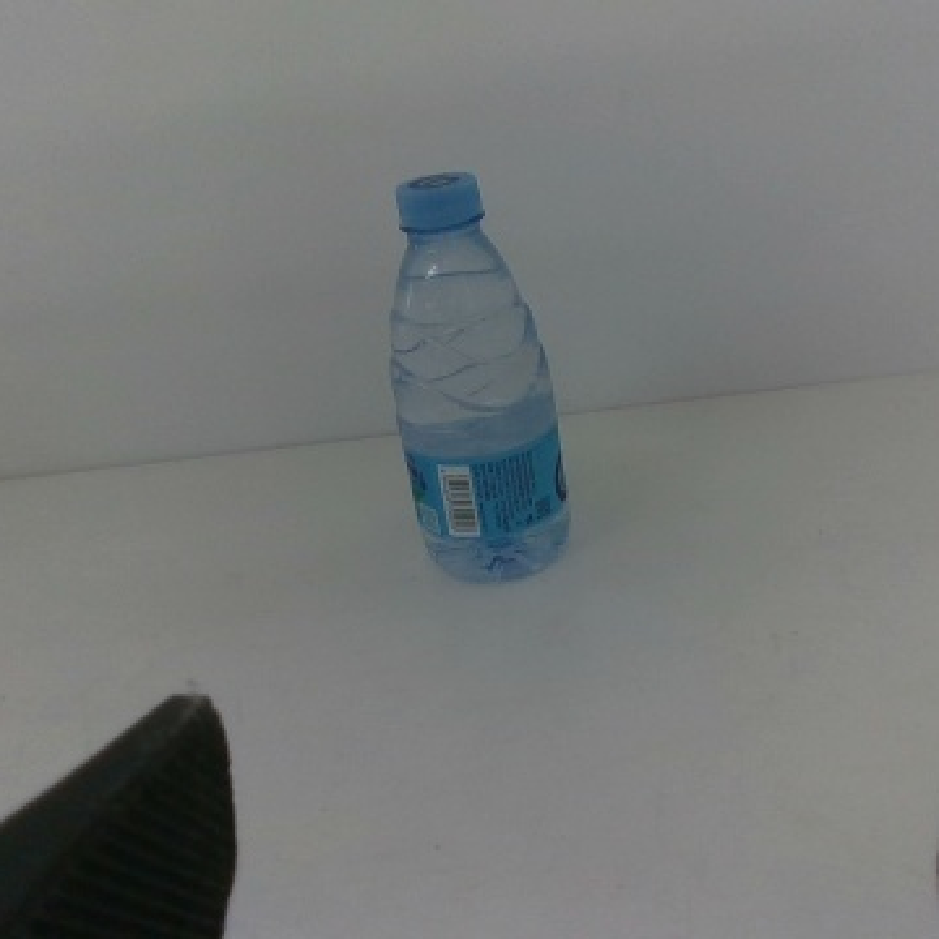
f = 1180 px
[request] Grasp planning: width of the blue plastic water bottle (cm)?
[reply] 6.1 centimeters
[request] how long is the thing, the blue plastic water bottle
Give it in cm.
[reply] 16.4 centimeters
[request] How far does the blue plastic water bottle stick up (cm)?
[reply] 15.9 centimeters
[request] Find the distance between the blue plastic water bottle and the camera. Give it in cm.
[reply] 45.2 centimeters
